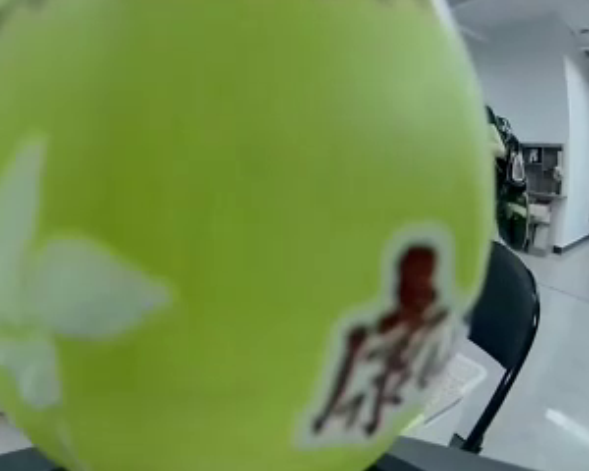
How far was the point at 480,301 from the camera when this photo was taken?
514 mm

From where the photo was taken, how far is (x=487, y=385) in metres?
0.432

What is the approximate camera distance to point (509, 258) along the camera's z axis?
49.9 cm

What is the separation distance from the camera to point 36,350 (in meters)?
0.040

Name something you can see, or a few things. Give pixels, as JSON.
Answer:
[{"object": "bottle", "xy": [197, 201]}]

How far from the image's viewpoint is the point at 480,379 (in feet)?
1.292

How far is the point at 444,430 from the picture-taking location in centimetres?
38.8
